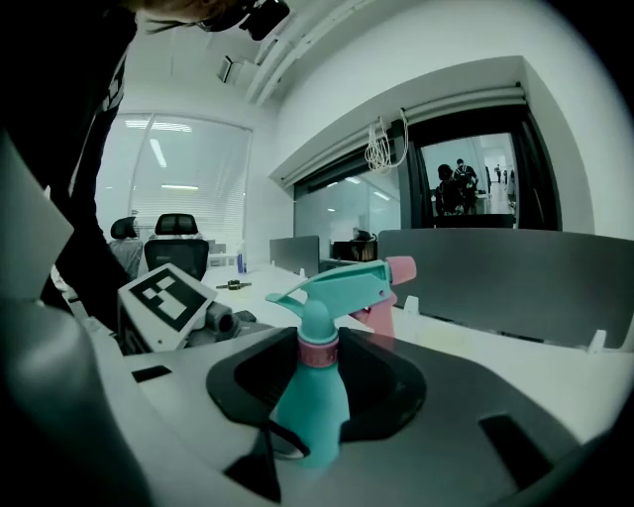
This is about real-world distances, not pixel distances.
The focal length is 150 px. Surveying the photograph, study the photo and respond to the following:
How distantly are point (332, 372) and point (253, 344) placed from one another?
0.065 meters

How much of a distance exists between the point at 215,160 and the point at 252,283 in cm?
143.4

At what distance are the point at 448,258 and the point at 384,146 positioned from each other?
2.630 feet

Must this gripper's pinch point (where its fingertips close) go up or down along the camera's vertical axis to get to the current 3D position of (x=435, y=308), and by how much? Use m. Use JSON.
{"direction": "down", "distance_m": 0.091}

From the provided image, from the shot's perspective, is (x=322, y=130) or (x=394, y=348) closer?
(x=394, y=348)

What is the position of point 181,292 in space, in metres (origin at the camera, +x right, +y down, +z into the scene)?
(-0.119, 0.032, 0.103)

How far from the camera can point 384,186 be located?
125.8 centimetres

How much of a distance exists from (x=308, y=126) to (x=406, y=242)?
119.4 centimetres

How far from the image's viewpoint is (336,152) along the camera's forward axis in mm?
1014

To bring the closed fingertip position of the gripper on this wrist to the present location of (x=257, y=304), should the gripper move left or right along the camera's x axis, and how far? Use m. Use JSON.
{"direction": "left", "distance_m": 0.204}

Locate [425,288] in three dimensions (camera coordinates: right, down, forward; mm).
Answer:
(297, 91, 357)

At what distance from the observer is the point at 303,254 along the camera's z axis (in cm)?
88.5

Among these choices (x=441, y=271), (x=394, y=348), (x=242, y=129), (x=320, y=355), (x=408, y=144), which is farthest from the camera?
(x=242, y=129)

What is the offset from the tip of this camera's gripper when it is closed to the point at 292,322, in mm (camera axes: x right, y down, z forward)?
(-60, 127, 275)

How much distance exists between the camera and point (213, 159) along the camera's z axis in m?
1.225

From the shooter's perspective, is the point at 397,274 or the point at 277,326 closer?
the point at 397,274

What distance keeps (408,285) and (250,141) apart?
2026mm

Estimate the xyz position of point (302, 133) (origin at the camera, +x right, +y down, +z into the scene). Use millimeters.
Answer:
(-125, -1017, 1039)

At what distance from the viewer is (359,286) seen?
9.5 centimetres

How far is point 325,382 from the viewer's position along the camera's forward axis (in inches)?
3.61

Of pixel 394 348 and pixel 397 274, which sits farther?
pixel 397 274

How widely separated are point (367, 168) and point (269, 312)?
4.434ft

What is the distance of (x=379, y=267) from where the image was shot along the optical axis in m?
0.097

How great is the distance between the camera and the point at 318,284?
0.315 ft

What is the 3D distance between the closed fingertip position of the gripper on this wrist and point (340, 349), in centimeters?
2.9

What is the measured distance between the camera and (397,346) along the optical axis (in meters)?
0.064

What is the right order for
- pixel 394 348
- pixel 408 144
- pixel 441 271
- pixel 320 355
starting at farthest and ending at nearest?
1. pixel 408 144
2. pixel 441 271
3. pixel 320 355
4. pixel 394 348
